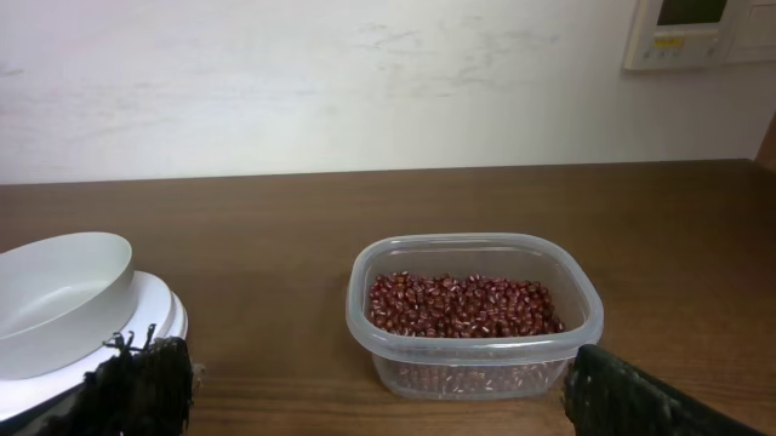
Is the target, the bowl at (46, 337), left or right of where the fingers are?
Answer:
left
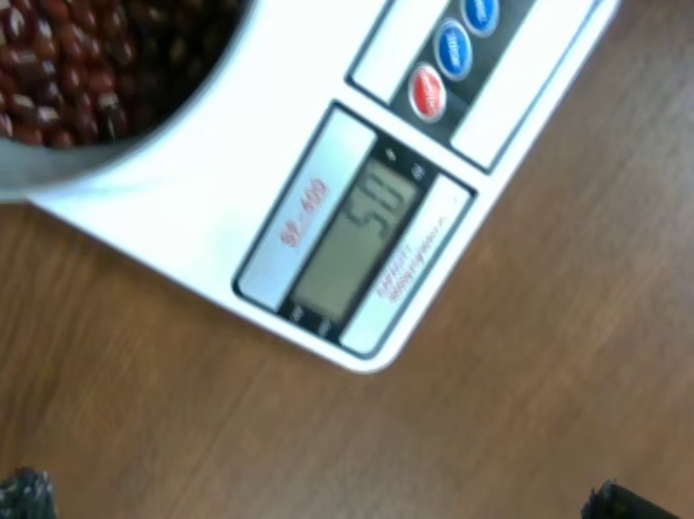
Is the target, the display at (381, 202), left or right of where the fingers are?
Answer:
right
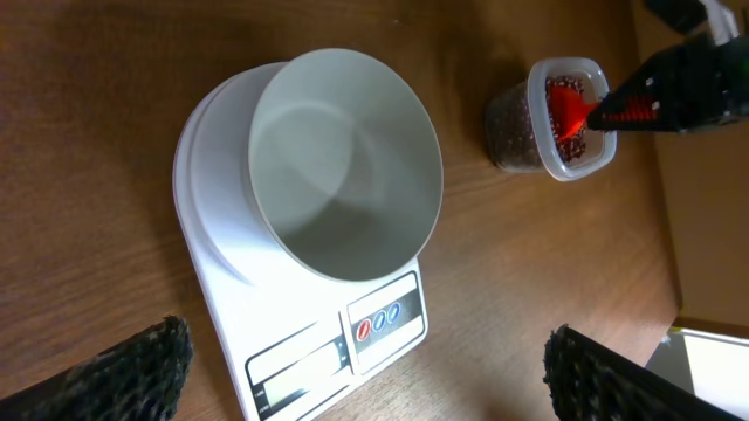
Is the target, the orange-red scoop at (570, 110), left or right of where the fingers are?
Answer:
right
